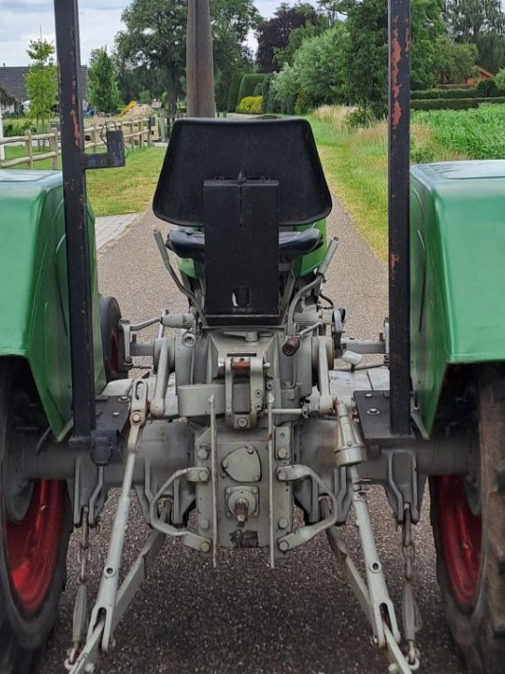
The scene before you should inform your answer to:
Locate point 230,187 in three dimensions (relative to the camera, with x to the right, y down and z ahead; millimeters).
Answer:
(-58, -387, 2654)

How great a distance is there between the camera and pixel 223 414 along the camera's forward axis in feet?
9.24

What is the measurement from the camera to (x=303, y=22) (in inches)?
2063

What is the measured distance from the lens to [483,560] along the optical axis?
2.59m

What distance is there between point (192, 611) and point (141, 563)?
658 mm

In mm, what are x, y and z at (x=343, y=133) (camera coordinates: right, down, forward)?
(2754, -6168, 30918)

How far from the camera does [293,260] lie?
3.10 metres

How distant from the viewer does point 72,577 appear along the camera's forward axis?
3683mm

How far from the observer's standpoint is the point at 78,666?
238 centimetres

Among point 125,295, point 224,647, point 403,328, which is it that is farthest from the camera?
point 125,295

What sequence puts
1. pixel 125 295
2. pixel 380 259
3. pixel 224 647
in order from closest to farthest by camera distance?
1. pixel 224 647
2. pixel 125 295
3. pixel 380 259

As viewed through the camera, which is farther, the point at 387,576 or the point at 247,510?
the point at 387,576

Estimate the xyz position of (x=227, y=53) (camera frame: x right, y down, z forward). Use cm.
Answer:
(-24, -269, 967)

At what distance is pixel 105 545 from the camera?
398 centimetres

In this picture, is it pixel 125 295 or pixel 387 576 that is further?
pixel 125 295

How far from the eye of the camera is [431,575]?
11.9ft

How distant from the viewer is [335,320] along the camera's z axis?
4211mm

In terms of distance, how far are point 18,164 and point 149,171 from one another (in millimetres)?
5075

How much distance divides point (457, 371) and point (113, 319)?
1916mm

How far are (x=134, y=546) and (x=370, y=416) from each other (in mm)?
1434

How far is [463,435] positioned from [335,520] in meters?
0.44

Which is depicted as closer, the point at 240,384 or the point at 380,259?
the point at 240,384

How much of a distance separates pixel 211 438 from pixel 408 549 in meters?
0.62
